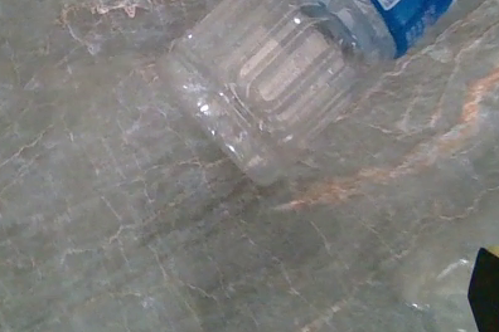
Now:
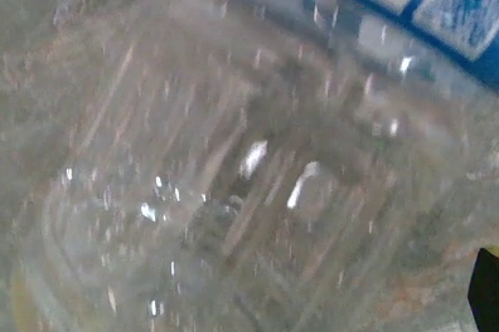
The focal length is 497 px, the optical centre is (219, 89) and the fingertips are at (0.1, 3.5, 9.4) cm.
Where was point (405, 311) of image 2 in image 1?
[328, 199]
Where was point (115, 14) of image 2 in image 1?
out of view
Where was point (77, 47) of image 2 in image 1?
out of view
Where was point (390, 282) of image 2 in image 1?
[324, 179]
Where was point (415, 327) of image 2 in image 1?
[330, 210]
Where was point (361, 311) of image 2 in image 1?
[302, 191]
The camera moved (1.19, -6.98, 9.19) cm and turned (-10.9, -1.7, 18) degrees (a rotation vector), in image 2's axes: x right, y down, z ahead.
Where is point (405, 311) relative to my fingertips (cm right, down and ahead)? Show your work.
Same point in image 1: (328, 199)
Lens distortion: small
Without the rotation = (328, 199) rotated by (10.9, 1.7, -18) degrees = (355, 64)
Parallax in y = 64 − 311 = -247 px
Pixels from centre = 64 − 89 = -25 px
Depth = (focal length × move down − pixels from centre × move ahead) ÷ parallax = (497 × (-6.98) − (-25) × 9.19) ÷ (-247) = (-3469.06 − (-229.75)) ÷ (-247) = -3239.31 ÷ (-247) = 13.1 cm
Right of the camera = (x − centre x) × depth ÷ focal length = (405 − 219) × 13.1 ÷ 497 = 4.9 cm
Down from the camera = (y − centre y) × depth ÷ focal length = (311 − 89) × 13.1 ÷ 497 = 5.9 cm
From the fingertips = (right, down, depth) − fingertips = (4.9, 5.9, 13.1) − (0.1, 3.5, 9.4) = (4.8, 2.4, 3.7) cm
Would the fingertips close on that exact spot? no
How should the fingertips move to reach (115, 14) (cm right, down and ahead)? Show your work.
Same point in image 1: out of view, so can't triangulate
Estimated depth ≈ 12.8 cm
Right of the camera = (x − centre x) × depth ÷ focal length = (115 − 219) × 12.8 ÷ 497 = -2.7 cm
Down from the camera = (y − centre y) × depth ÷ focal length = (14 − 89) × 12.8 ÷ 497 = -1.9 cm
From the fingertips = (right, down, depth) − fingertips = (-2.7, -1.9, 12.8) − (0.1, 3.5, 9.4) = (-2.8, -5.4, 3.4) cm
Would the fingertips close on that exact spot? no
